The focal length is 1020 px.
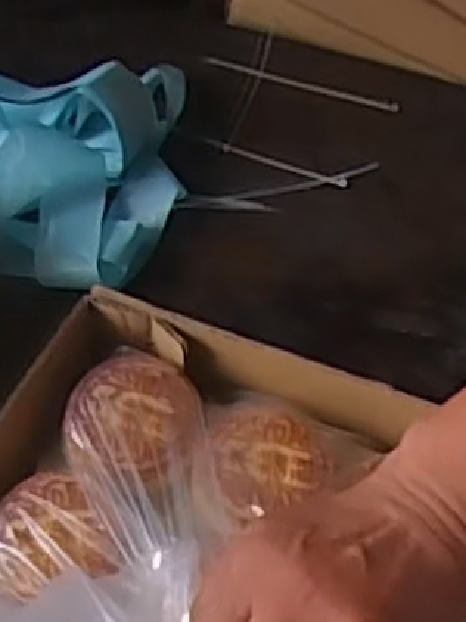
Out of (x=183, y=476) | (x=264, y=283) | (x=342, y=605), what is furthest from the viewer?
(x=264, y=283)

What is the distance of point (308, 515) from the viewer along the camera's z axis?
398 millimetres

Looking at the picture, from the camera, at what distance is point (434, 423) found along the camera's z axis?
41.3 centimetres

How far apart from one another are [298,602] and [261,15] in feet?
1.918

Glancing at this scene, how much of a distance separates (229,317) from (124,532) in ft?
0.648

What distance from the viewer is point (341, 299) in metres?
0.672

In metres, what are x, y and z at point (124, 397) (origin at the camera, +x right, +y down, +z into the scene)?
(-0.058, 0.047, 0.548)

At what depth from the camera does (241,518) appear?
1.679 feet

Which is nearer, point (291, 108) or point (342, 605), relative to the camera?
point (342, 605)

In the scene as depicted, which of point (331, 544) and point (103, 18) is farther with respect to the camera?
point (103, 18)

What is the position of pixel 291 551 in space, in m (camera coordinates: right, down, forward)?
(0.022, 0.090, 0.378)

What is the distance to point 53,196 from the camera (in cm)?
68.4

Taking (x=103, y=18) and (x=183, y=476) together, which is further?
(x=103, y=18)

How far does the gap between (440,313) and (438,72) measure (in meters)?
0.227

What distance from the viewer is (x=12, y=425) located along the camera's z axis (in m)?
0.557

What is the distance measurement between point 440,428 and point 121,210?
36.0 centimetres

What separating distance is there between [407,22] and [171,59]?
0.587ft

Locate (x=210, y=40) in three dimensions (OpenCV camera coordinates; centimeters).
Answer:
(-1.9, -21.1, 82.1)

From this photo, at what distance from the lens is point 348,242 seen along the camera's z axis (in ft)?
2.298

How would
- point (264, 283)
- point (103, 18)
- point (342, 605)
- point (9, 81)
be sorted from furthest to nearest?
point (103, 18)
point (9, 81)
point (264, 283)
point (342, 605)

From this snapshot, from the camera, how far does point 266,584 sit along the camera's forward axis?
1.211ft

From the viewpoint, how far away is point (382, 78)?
0.799 m

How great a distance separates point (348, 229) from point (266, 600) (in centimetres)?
38.3
